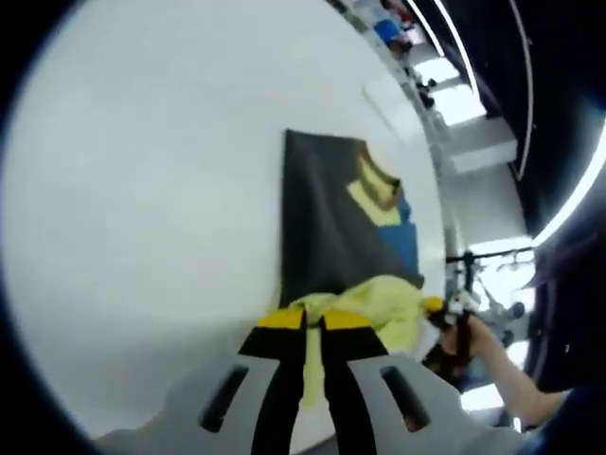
Operator: Depth reading at the spot at pixel (222, 175)? Use a full sentence.
Robot: From the lens, the spot at pixel (222, 175) is about 119 mm away.
Operator: More than 200 mm between the camera and the spot at pixel (385, 172)?
Robot: Yep.
Operator: What's the z-distance of the spot at pixel (278, 243) from the camera? Use a full sentence.
Robot: The distance between the lens and the spot at pixel (278, 243) is 144 mm.
Operator: How far away from the viewer does the spot at pixel (343, 130) sit? Use a full sentence.
Robot: As far as I can tell, the spot at pixel (343, 130) is 243 mm from the camera.
Operator: Please tell me the depth of the spot at pixel (298, 152) as seen from the camera. Use a full sentence.
Robot: The spot at pixel (298, 152) lies at roughly 163 mm from the camera.
Operator: How far is the spot at pixel (222, 175) located from the spot at pixel (278, 243)? Use a full sentence.
Robot: The straight-line distance between the spot at pixel (222, 175) and the spot at pixel (278, 243) is 61 mm.
Operator: Find the distance between the spot at pixel (472, 141) and the spot at pixel (385, 172). Use a full sentence.
Robot: The spot at pixel (472, 141) and the spot at pixel (385, 172) sit about 4331 mm from each other.
